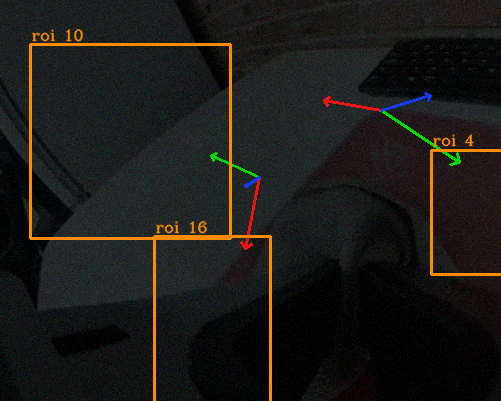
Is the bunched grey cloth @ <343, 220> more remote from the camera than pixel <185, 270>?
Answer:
No.
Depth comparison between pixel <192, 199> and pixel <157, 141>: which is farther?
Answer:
Pixel <157, 141>.
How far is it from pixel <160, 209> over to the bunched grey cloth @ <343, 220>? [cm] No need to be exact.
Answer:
22 cm.
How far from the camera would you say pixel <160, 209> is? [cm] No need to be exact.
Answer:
28 cm.
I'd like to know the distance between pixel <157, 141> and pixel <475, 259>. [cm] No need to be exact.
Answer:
46 cm.
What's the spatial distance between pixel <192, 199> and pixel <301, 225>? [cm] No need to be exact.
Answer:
15 cm.
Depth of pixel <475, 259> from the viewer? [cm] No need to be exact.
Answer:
9 cm.
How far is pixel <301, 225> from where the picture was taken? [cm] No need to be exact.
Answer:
13 cm.
